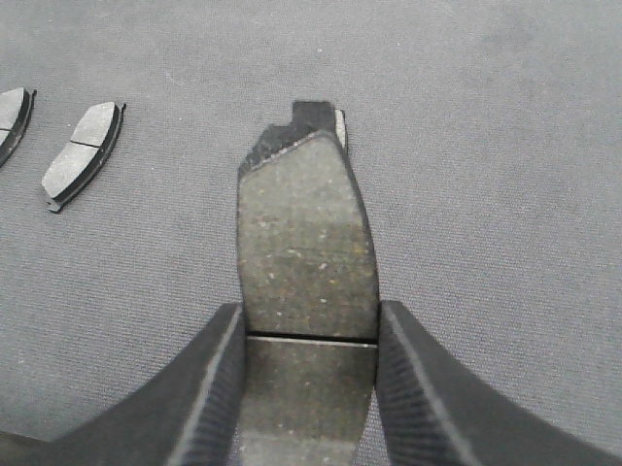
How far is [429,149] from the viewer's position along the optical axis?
1.256 ft

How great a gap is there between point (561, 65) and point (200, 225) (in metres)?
0.323

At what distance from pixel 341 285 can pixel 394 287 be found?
0.228m

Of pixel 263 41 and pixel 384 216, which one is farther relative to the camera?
pixel 263 41

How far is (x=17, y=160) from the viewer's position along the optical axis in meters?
0.428

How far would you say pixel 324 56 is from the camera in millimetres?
441

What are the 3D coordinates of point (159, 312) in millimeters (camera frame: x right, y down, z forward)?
(-108, 68, 347)

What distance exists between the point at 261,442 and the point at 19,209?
0.370m

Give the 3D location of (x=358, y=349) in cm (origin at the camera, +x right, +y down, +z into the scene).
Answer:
(1.1, 3.1, 11.6)

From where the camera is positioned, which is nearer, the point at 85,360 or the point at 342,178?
the point at 342,178

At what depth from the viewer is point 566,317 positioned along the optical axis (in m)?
0.312

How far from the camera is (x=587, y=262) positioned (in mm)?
327

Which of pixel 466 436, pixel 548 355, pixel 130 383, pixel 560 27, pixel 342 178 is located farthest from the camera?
pixel 560 27

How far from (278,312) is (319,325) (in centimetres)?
1.0

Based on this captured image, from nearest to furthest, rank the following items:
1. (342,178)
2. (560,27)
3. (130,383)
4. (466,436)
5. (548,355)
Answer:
(466,436) → (342,178) → (548,355) → (130,383) → (560,27)

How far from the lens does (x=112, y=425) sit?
2.76 inches

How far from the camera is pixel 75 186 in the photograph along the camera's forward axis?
0.398 metres

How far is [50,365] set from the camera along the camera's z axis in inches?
13.41

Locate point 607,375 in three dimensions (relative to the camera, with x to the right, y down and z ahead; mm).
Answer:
(179, 95, 295)

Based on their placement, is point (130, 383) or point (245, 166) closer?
point (245, 166)

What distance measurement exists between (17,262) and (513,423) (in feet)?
1.328

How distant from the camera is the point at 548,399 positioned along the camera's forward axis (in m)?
0.293

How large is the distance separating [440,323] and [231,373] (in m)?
0.244
